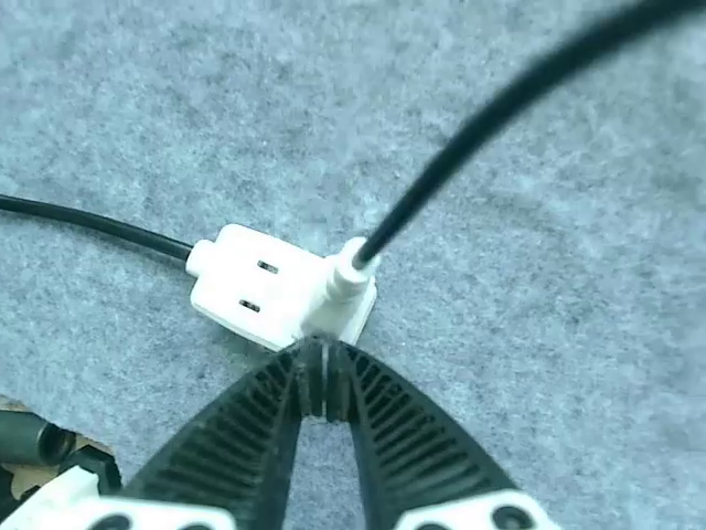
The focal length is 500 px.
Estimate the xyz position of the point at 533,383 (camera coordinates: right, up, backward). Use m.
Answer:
(0.075, -0.052, -0.222)

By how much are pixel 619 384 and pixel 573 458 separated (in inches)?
1.54

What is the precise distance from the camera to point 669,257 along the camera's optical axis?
0.214 meters

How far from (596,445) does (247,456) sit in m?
0.187

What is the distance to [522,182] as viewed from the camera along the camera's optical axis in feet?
0.717

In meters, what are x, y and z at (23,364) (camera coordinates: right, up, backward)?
(-0.158, -0.046, -0.230)

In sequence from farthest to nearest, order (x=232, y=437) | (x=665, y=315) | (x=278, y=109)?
(x=278, y=109)
(x=665, y=315)
(x=232, y=437)

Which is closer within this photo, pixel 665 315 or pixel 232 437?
pixel 232 437

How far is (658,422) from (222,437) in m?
0.203

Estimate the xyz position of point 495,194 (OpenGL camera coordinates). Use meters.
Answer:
(0.057, 0.031, -0.219)

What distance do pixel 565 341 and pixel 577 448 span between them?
1.92 inches

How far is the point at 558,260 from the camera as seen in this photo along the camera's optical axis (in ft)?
0.715

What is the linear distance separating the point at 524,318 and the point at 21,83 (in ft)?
0.886

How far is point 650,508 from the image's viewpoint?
22.1 cm

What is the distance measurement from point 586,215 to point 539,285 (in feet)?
0.117

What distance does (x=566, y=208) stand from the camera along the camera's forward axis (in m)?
0.217

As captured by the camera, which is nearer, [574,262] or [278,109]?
[574,262]

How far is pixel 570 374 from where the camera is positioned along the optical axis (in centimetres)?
22.0

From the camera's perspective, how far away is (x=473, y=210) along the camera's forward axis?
220mm

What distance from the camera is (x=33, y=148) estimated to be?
25.3 cm

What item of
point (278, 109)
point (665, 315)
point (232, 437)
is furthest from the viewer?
point (278, 109)

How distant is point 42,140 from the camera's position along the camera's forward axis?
0.252m

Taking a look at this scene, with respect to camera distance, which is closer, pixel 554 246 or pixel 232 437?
pixel 232 437
